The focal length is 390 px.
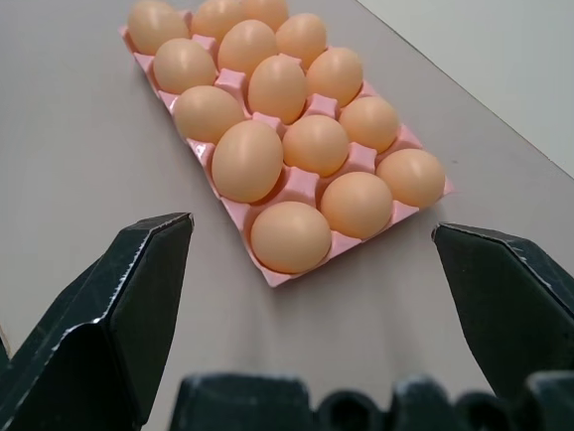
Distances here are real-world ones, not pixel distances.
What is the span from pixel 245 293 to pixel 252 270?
15 mm

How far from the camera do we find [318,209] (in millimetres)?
229

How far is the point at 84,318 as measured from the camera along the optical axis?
0.06 meters

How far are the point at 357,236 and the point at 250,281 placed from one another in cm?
6.5

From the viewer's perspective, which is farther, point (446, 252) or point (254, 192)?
point (254, 192)

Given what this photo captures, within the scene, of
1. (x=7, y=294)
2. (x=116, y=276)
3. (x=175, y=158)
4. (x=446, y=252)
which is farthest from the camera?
(x=175, y=158)

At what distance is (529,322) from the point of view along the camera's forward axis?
0.07 m

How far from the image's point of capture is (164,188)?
0.831 ft

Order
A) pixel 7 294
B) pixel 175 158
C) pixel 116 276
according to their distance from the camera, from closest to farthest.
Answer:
pixel 116 276, pixel 7 294, pixel 175 158

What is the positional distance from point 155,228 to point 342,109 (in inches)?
8.75

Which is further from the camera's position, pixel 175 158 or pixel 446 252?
pixel 175 158

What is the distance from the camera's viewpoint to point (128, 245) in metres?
0.07

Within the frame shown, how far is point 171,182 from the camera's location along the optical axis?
25.7 cm

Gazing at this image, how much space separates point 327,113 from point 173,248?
0.20 meters

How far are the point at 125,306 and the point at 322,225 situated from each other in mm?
148

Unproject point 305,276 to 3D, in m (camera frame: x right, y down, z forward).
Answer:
(0.011, 0.035, 0.229)

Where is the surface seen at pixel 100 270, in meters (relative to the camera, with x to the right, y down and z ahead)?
(-0.031, 0.009, 0.065)

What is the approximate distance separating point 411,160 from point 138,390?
20.9 cm

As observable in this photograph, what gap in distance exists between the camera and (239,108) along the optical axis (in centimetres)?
24.5

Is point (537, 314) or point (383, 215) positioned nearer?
point (537, 314)

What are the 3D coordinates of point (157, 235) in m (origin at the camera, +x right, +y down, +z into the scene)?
(-0.025, 0.004, 0.075)

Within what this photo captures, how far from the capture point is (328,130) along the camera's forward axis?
233 millimetres

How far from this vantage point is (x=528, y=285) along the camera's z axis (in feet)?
0.22
